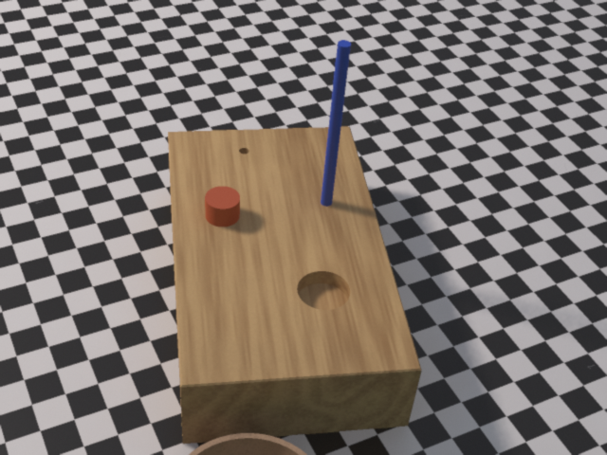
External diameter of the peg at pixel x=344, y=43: 0.4 centimetres
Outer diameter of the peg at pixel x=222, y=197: 1.3 centimetres
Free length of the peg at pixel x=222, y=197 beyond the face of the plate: 0.9 centimetres
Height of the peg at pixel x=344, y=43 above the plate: 7.0 centimetres
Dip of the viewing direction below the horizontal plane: 43 degrees
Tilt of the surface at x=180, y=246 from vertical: 90 degrees
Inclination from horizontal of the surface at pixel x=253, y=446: 82 degrees
